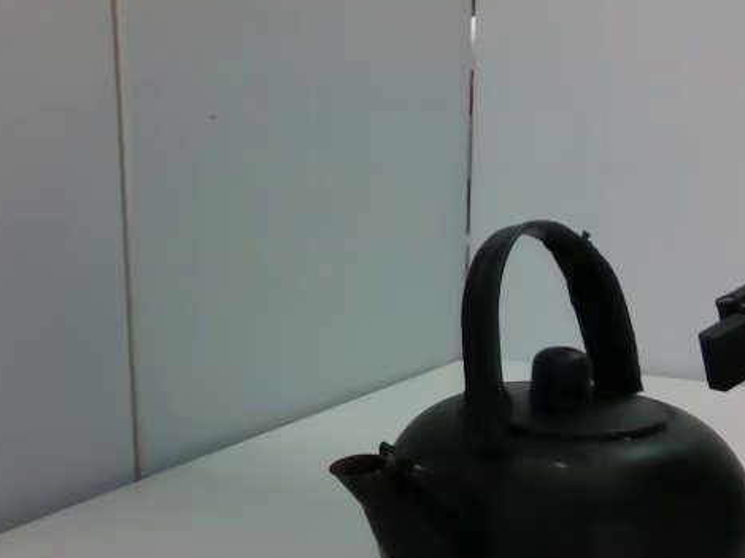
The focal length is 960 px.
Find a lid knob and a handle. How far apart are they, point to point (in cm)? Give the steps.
Lid knob: at (563, 375), depth ≈ 34.9 cm
Handle: at (594, 288), depth ≈ 37.5 cm
Offset across the image ≈ 3.9 cm
Depth offset = 37.5 - 34.9 = 2.6 cm
Straight-line distance = √(offset across the image² + depth offset²) = √(3.9² + 2.6²) = 4.7 cm
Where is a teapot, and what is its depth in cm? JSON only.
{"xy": [558, 515], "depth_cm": 31.4}
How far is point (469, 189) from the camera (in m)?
0.844
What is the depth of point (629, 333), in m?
0.376
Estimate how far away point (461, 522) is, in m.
0.324
